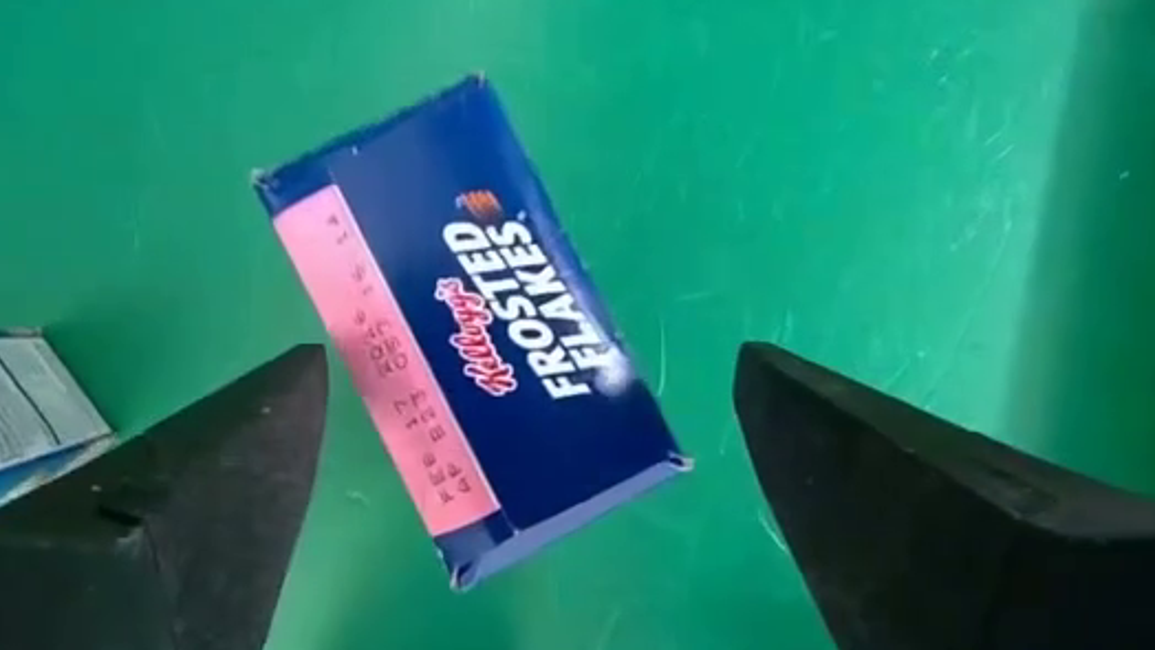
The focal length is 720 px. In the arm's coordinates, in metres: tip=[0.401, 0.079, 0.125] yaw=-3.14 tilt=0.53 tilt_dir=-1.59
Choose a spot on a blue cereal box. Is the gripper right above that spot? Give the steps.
Blue cereal box: pixel (475, 331)
Going straight down, the gripper lands at: (552, 387)
Gap right in the image ~ -0.012 m
Gap up in the image ~ 0.007 m
Image right, in the arm's axes = (cos(yaw), sin(yaw)) = (cos(-3.14), sin(-3.14)) = (-1.000, -0.002)
Image up, in the arm's axes = (-sin(yaw), cos(yaw)) = (0.002, -1.000)
Move = gap right * image right + gap up * image up = -0.012 * (-1.000, -0.002) + 0.007 * (0.002, -1.000) = (0.012, -0.007) m
New position = tip + move = (0.401, 0.079) + (0.012, -0.007) = (0.413, 0.072) m
Distance to move = sqrt(0.012**2 + (-0.007)**2) = 0.014 m
Lined up (within 0.02 m)? 0.014 < 0.02, so yes
